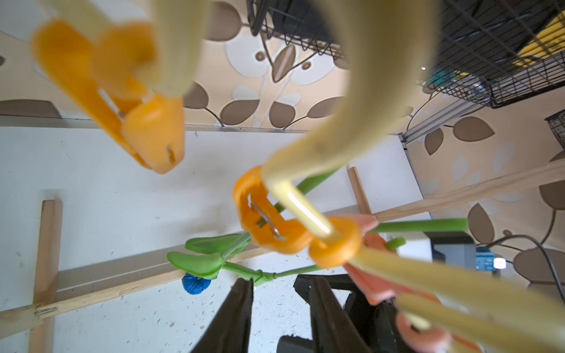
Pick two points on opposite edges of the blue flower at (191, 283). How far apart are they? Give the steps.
Actual span ≈ 4.0 cm
Edges: (181, 281), (206, 288)
Span in the image = √((206 - 181)² + (288 - 281)²) = 26 px
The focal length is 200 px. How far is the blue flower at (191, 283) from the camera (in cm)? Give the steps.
Depth = focal length × actual span / span in the image = 200 × 4.0 / 26 = 30.8 cm
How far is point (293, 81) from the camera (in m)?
0.387
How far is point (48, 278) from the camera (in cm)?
25.7
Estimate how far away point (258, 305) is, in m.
0.359
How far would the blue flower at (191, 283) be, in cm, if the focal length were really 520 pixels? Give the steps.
Depth = focal length × actual span / span in the image = 520 × 4.0 / 26 = 80.0 cm
